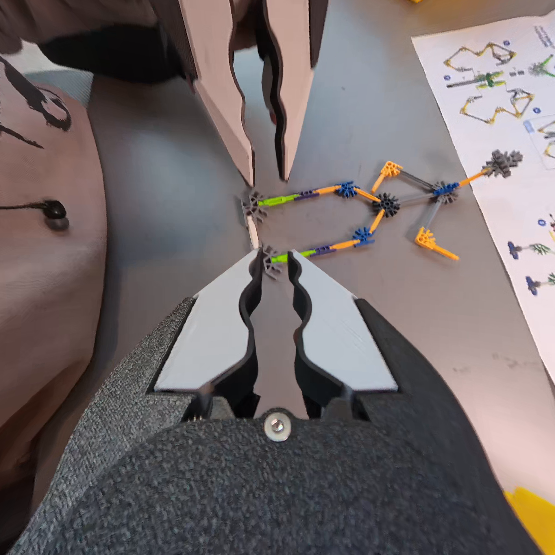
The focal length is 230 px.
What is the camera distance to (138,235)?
0.206m

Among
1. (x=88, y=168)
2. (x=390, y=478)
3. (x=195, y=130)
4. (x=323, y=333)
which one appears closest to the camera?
(x=390, y=478)

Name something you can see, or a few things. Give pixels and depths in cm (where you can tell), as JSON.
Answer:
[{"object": "white rod", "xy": [253, 234], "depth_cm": 19.8}, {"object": "white instruction sheet", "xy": [509, 147]}]

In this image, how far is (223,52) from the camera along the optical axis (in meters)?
0.122

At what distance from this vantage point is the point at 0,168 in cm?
13.5

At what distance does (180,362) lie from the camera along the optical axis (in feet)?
0.231

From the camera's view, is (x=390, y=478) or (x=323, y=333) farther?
(x=323, y=333)

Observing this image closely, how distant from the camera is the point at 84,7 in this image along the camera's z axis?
0.189 metres

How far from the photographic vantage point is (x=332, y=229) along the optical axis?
0.203m

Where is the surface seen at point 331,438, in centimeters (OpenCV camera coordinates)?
(1.2, 3.4, 5.0)

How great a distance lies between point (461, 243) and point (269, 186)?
6.79 inches

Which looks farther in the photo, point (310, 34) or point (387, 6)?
point (387, 6)

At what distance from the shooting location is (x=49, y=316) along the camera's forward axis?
0.482ft

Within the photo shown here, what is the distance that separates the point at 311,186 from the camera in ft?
0.699

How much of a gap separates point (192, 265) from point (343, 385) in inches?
6.57

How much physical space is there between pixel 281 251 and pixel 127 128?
0.658ft

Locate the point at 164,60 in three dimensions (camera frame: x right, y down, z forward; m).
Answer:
(-0.114, -0.220, 0.236)

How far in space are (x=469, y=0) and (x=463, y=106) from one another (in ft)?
0.484
